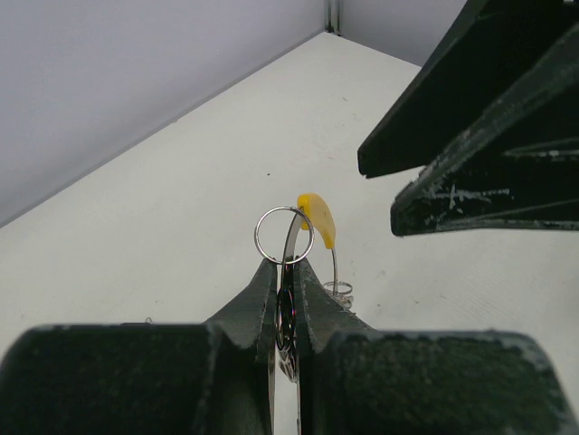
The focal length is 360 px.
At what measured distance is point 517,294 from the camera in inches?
15.39

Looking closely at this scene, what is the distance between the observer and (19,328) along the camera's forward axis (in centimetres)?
43.5

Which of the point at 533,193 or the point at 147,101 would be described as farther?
the point at 147,101

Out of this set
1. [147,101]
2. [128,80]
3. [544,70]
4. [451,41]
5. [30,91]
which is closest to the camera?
[544,70]

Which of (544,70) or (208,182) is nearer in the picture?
(544,70)

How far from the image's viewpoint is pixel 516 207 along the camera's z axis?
107 millimetres

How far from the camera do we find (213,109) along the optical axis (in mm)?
660

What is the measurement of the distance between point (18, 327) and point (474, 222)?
1.733 feet

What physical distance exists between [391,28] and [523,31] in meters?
0.704

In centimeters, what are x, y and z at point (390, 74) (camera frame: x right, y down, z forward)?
(18.9, -27.4, 66.2)

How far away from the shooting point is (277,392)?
65 millimetres

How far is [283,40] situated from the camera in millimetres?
760

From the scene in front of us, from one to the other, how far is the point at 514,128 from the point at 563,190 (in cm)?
2.9

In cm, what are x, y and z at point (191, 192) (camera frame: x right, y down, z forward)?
(-15.0, -4.3, 53.9)

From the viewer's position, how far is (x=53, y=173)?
576mm

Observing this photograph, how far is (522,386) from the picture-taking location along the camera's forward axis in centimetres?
3.1

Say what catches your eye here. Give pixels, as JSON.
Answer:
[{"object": "keyring", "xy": [284, 236]}, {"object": "yellow cap", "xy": [317, 217]}]

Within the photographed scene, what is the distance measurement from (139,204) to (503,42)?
51.3cm
